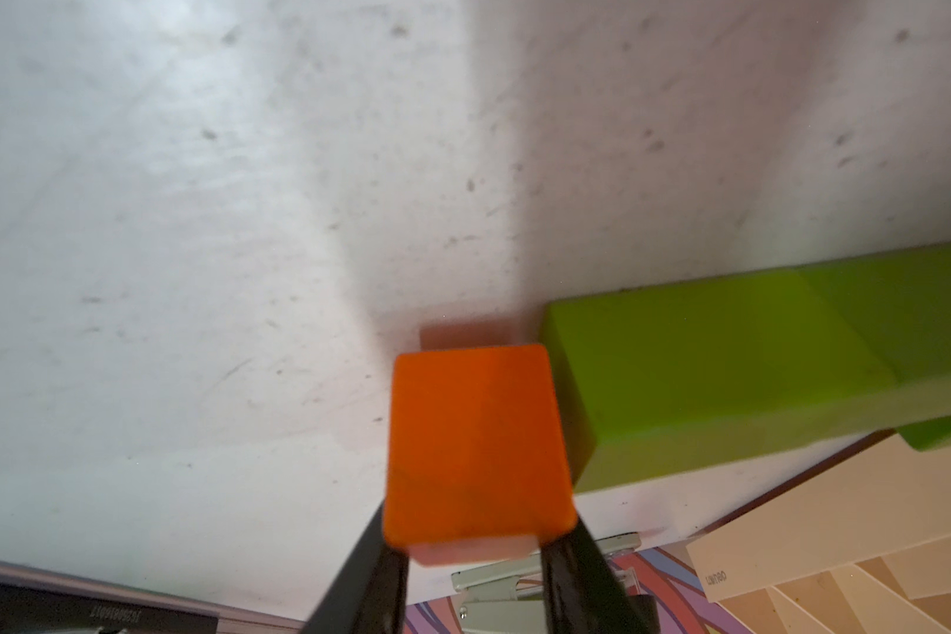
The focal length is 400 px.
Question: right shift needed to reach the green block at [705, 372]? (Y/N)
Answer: Y

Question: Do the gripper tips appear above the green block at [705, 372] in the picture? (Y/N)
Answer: N

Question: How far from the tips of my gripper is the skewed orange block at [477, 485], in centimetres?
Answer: about 3.3cm

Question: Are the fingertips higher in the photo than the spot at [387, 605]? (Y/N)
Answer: Y

